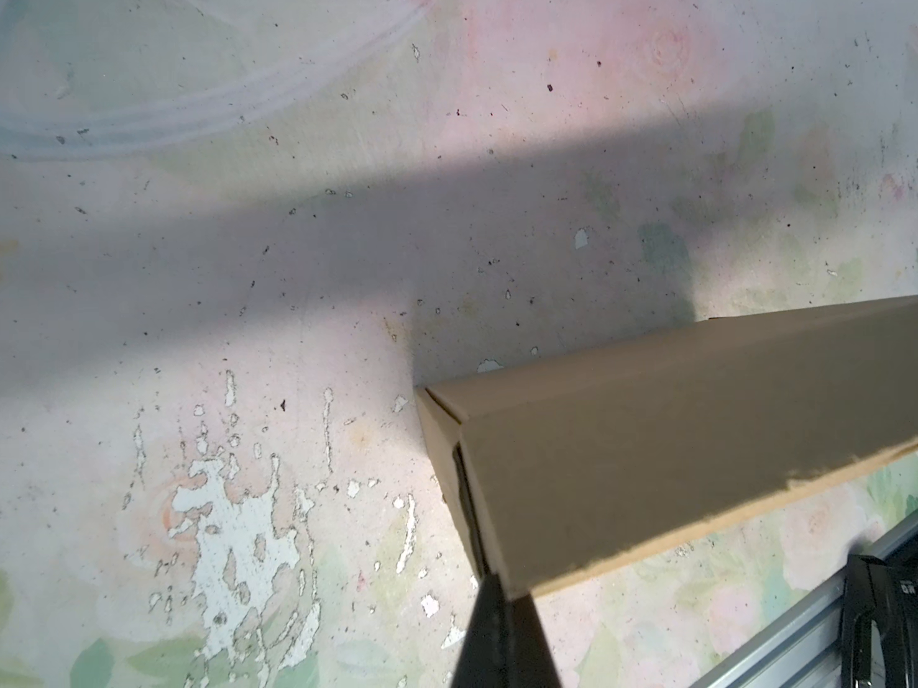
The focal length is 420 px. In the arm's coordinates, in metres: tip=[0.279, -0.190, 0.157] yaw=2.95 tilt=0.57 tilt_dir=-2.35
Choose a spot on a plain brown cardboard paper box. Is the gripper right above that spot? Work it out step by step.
Plain brown cardboard paper box: pixel (767, 399)
Going straight down, the gripper lands at: (405, 448)
Offset right in the image ≈ 0.072 m
Offset up in the image ≈ 0.037 m
Image right, in the arm's axes = (cos(yaw), sin(yaw)) = (cos(2.95), sin(2.95)) = (-0.982, 0.190)
Image up, in the arm's axes = (-sin(yaw), cos(yaw)) = (-0.190, -0.982)
Move = offset right × image right + offset up × image up = 0.072 × (-0.982, 0.190) + 0.037 × (-0.190, -0.982) = (-0.078, -0.023) m
New position = tip + move = (0.279, -0.190) + (-0.078, -0.023) = (0.201, -0.213) m
Distance to move = √((-0.078)² + (-0.023)²) = 0.081 m
Lined up (within 0.02 m)? 0.081 ≥ 0.02, so no
